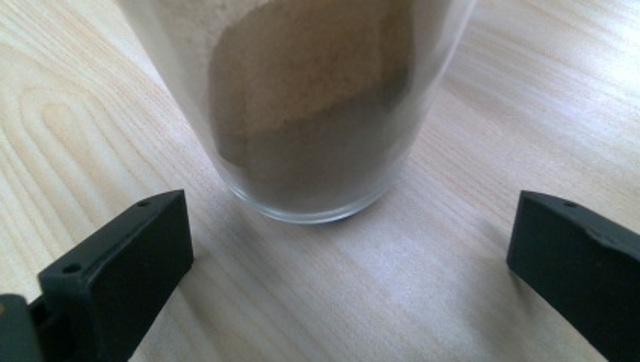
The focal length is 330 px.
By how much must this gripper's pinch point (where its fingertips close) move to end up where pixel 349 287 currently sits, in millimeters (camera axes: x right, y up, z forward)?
(3, -36, 17)

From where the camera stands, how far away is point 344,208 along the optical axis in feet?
0.38

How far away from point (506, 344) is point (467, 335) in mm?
14

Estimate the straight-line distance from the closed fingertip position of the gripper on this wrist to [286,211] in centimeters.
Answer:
2.3

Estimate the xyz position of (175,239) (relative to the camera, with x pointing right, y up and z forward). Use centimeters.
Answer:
(-3.9, -1.6, 8.9)

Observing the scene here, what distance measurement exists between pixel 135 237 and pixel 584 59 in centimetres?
24.4

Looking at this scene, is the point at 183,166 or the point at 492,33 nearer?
the point at 183,166

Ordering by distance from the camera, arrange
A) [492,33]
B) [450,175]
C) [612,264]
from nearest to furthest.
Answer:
[612,264] → [450,175] → [492,33]

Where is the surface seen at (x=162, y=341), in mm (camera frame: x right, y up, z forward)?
(-56, -57, 116)

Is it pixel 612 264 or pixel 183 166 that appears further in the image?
pixel 183 166

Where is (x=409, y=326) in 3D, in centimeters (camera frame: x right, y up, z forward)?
(3.4, -5.5, 12.3)

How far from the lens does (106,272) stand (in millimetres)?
61

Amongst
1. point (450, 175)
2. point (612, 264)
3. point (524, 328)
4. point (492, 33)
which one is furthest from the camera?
point (492, 33)

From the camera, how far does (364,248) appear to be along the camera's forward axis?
0.14 m

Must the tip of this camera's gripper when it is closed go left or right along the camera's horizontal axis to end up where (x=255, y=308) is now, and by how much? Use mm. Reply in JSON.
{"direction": "left", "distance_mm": 33}

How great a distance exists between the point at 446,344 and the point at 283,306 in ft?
0.20

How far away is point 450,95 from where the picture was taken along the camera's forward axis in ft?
0.58

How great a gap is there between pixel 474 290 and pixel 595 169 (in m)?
0.09

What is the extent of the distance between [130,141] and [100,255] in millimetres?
118

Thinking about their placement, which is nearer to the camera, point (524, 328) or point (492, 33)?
point (524, 328)

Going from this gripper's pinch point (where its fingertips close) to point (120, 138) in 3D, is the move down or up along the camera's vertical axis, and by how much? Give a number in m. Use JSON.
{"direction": "up", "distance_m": 0.028}

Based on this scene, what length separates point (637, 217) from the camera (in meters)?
0.14

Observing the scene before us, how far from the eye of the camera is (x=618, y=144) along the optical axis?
162 mm

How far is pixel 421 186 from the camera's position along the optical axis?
15.2 cm

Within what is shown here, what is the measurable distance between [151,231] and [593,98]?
0.723ft

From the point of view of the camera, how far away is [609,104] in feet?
0.57

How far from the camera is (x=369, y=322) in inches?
4.87
